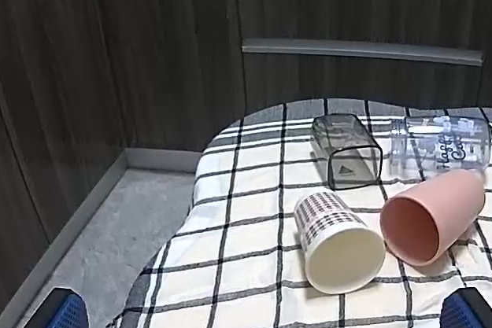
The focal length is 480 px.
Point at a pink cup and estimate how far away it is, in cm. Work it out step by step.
Pixel: (437, 219)
Opposite edges: (420, 182), (451, 244)
Span in pixels = √((451 − 420)² + (244 − 182)²) = 69 px
Actual span ≈ 6.6 cm
Distance from the camera = focal length × actual span / span in pixels = 480 × 6.6 / 69 = 45.9 cm
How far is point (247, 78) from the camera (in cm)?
123.1
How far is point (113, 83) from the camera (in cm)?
133.1
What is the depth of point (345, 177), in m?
0.588
